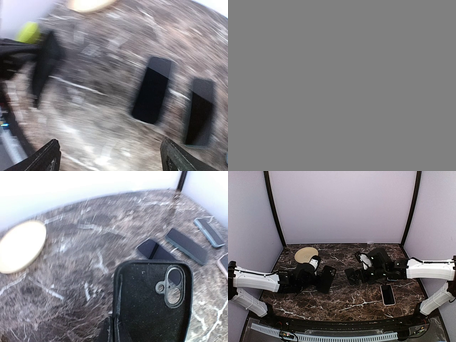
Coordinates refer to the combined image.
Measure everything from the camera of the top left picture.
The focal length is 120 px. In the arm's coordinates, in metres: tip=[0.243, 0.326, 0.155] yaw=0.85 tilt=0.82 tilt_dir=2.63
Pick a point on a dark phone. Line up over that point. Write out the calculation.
Dark phone: pixel (151, 89)
Spot straight below the gripper: (127, 136)
Gap right in the picture ≈ 0.054 m
Gap up in the picture ≈ 0.094 m
Picture right, in the arm's axes = (cos(yaw), sin(yaw)) = (cos(0.85), sin(0.85)) = (0.660, 0.751)
Picture up, in the arm's axes = (-sin(yaw), cos(yaw)) = (-0.751, 0.660)
Move = gap right × picture right + gap up × picture up = 0.054 × (0.660, 0.751) + 0.094 × (-0.751, 0.660) = (-0.035, 0.103) m
Target = tip + move = (0.243, 0.326) + (-0.035, 0.103) = (0.208, 0.429) m
Length of the move = √((-0.035)² + 0.103²) = 0.109 m
Already lined up (within 0.02 m)? 0.109 ≥ 0.02, so no
